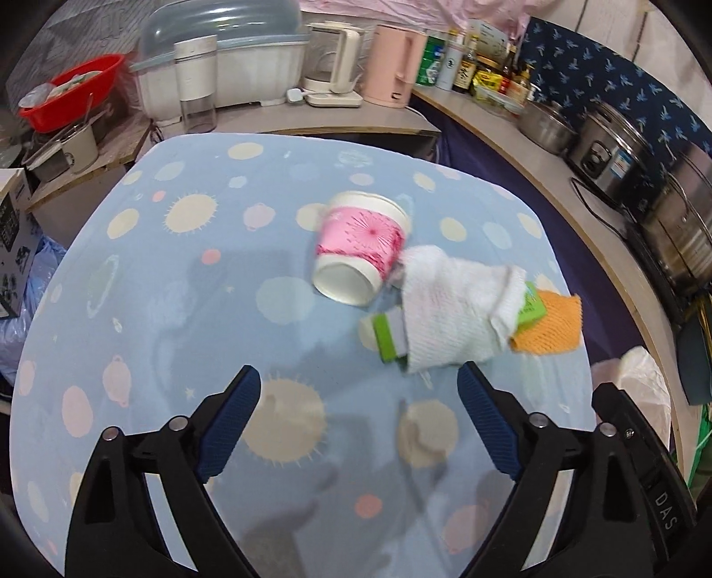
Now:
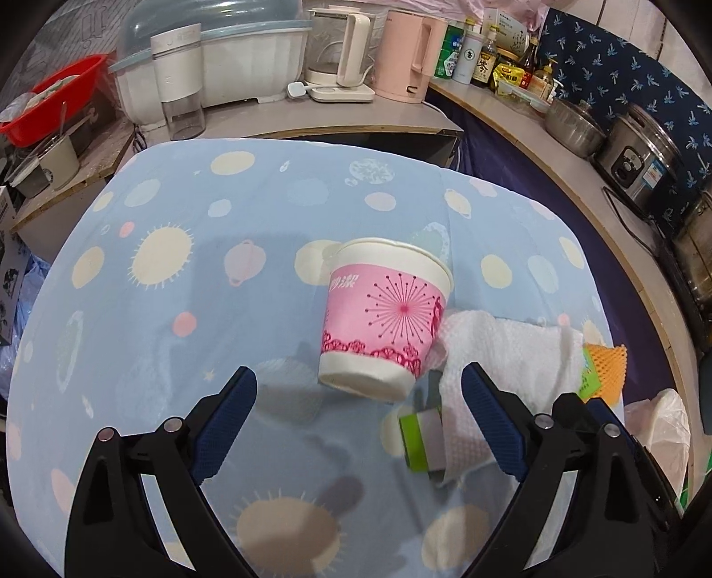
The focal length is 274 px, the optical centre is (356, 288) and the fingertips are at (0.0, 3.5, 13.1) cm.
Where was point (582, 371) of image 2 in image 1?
[525, 296]
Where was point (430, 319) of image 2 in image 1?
[391, 240]
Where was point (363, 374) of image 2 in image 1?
[344, 263]
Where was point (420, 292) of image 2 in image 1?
[383, 223]
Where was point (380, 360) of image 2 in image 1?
[355, 258]
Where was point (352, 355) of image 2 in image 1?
[336, 255]
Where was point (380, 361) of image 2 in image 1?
[355, 258]
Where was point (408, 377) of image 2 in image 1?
[375, 272]
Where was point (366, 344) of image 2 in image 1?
[345, 250]
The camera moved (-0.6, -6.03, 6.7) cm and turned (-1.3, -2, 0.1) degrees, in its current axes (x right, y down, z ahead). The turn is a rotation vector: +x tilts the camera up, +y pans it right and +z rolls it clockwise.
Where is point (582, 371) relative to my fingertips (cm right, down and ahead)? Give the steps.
In image 1: (525, 296)
Lens distortion: too large to triangulate
Estimated depth ≈ 14.4 cm
Right of the camera ≈ 16.7 cm
Down from the camera ≈ 6.2 cm
Offset = (right, down, depth) - fingertips = (16.7, 6.2, 14.4) - (0.0, 3.5, 13.1) = (16.7, 2.7, 1.3) cm
Would closing now pinch that exact spot? no
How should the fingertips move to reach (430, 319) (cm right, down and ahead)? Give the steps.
In image 1: (391, 240)
Lens distortion: small
Corrected for the turn = (391, 240) rotated by (1.3, 2, -0.1) degrees = (401, 233)
Disparity in y = 233 - 319 = -86 px
Pixels from centre = 233 - 288 = -55 px
Depth = (focal length · move down - pixels from centre · move ahead) / disparity = (274 · (-6.03) - (-55) · 6.7) / (-86) = (-1652.22 - (-368.5)) / (-86) = -1283.72 / (-86) = 14.9 cm
Right of the camera = (x - centre x) · depth / focal length = (430 - 356) · 14.9 / 274 = 4.0 cm
Down from the camera = (y - centre y) · depth / focal length = (319 - 288) · 14.9 / 274 = 1.7 cm
Offset = (right, down, depth) - fingertips = (4.0, 1.7, 14.9) - (0.0, 3.5, 13.1) = (4.0, -1.8, 1.8) cm
Would closing now pinch that exact spot? no
